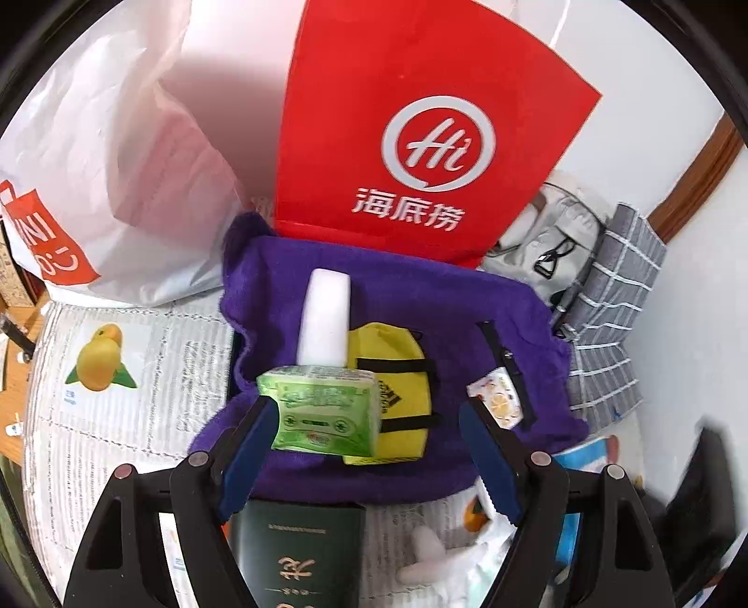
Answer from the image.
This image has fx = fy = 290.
<question>Is a finger opening of 2 centimeters too small for the white foam block near (323, 334)?</question>
<answer>yes</answer>
<question>Where is the white foam block near (323, 334) relative to the purple towel near (440, 300) in the image, left or right?</question>
<answer>left</answer>
<question>Going from the yellow pouch near (388, 351) to the purple towel near (440, 300), what are the camera-frame left/right, up/down and forward/back distances? Use cm.</question>
<answer>6.2 to the right, 4.7 up, 7.7 forward</answer>
